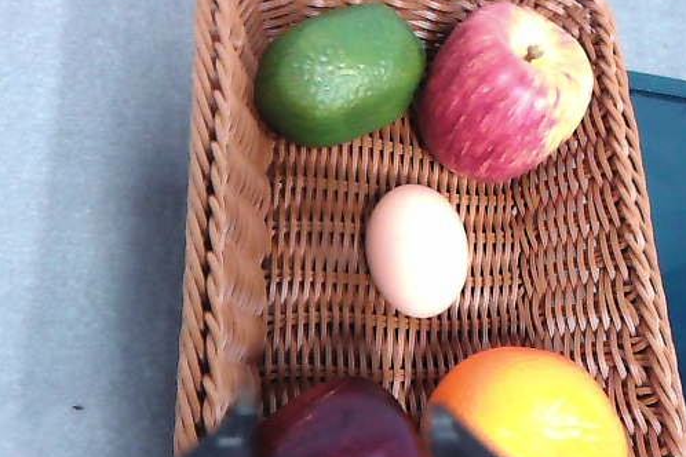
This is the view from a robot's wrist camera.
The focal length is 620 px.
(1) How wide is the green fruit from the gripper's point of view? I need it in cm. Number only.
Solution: 5.2
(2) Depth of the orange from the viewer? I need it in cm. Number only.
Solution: 22.5
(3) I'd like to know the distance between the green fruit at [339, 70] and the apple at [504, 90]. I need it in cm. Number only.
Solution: 6.8
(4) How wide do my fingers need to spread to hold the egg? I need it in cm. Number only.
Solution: 4.3
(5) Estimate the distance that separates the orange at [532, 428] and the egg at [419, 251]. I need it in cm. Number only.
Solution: 8.1
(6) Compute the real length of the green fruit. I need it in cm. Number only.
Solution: 8.0
